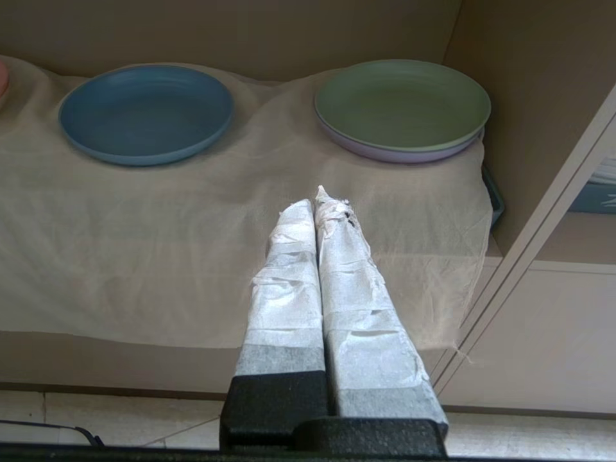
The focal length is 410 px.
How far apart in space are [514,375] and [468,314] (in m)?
0.196

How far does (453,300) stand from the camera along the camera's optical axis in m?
0.503

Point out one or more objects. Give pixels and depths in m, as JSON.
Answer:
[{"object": "thin frame post", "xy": [567, 193], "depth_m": 0.413}, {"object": "light blue plate", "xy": [147, 111], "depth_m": 0.498}]

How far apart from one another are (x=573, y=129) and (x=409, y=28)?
0.333 m

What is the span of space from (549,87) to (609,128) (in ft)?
0.229

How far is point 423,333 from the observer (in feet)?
1.758

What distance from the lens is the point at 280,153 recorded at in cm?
45.9

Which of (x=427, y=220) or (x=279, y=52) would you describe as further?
(x=279, y=52)

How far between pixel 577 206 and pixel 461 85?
0.687 feet

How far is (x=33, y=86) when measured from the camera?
49.8 centimetres

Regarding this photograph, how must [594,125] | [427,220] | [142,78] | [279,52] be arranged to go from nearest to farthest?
[594,125]
[427,220]
[142,78]
[279,52]

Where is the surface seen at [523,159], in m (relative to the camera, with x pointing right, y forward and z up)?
(0.222, 0.441, 0.074)

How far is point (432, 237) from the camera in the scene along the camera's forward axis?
0.452m

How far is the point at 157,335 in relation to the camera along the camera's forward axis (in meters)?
0.519

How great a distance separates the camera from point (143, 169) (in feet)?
1.376

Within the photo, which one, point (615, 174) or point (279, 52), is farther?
point (279, 52)

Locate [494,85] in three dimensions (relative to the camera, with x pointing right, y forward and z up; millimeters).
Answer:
(220, 503, 172)

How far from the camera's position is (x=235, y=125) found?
1.565 feet
